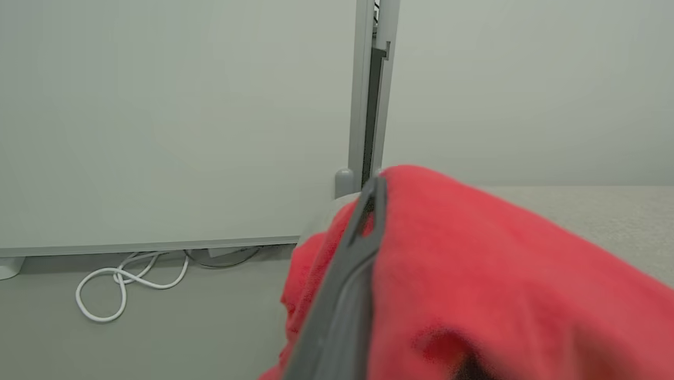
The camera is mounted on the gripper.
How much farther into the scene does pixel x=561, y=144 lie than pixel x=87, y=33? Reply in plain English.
Pixel x=561, y=144 is farther from the camera than pixel x=87, y=33 by 149 millimeters.
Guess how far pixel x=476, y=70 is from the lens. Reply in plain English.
Pixel x=476, y=70 is at a depth of 688 millimeters.
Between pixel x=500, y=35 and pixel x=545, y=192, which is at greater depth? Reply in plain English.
Of pixel x=500, y=35 and pixel x=545, y=192, the more distant from the viewpoint is pixel x=500, y=35.
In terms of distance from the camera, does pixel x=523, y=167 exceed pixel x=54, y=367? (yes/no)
yes
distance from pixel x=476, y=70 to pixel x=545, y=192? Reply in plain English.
Pixel x=545, y=192 lies at a distance from pixel x=476, y=70 of about 320 millimeters.
